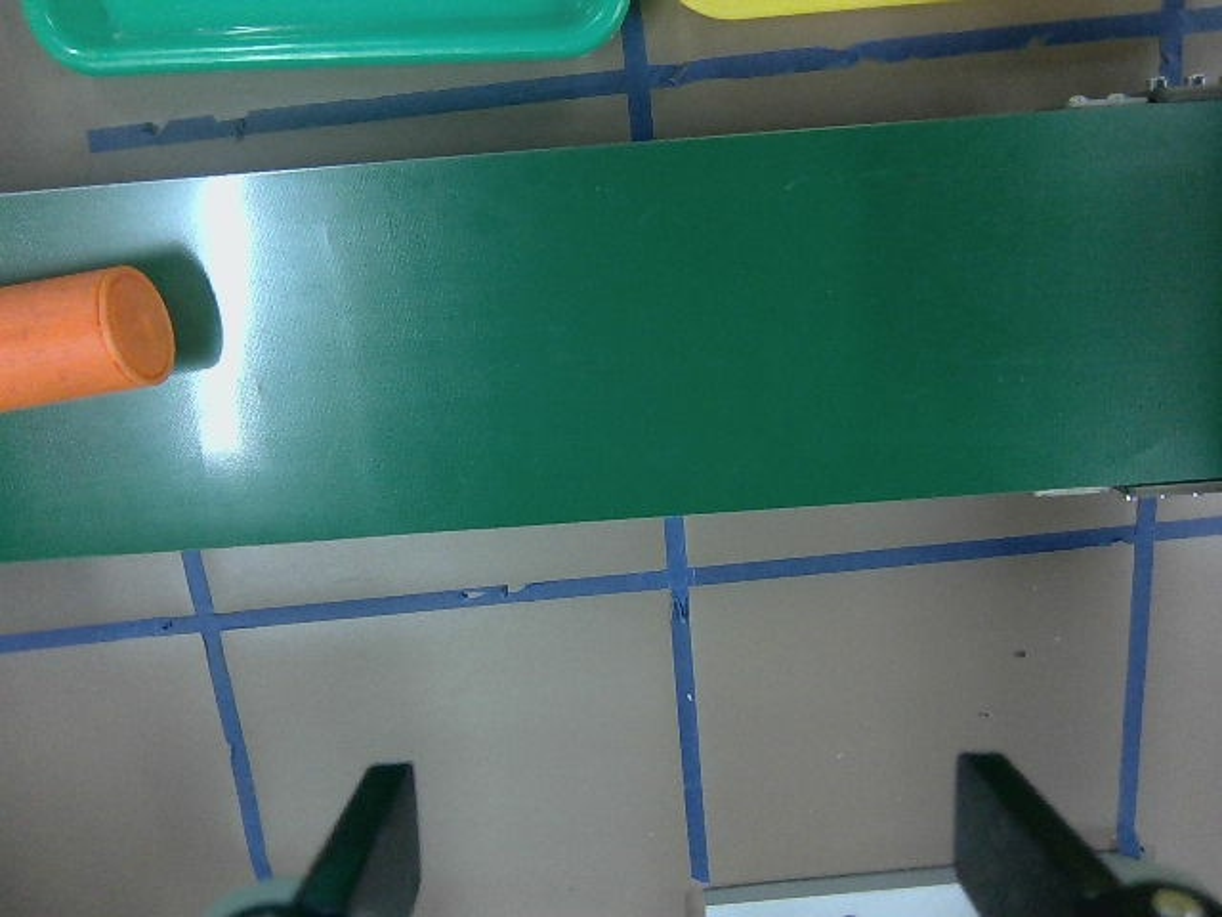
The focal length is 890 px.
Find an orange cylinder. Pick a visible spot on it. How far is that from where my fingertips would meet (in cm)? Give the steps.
Where the fingertips would meet: pixel (680, 778), depth ≈ 16.0 cm
Orange cylinder: pixel (83, 335), depth ≈ 32.3 cm
Forward = object depth − fingertip depth = 32.3 − 16.0 = 16.3 cm
Right of the fingertips ≈ -20.6 cm
Down from the fingertips ≈ -10.3 cm
Distance = √(forward² + right² + down²) = √(16.3² + (-20.6)² + (-10.3)²) = 28.2 cm
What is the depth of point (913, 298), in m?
0.349
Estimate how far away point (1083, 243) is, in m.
0.344
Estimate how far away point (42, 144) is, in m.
0.400
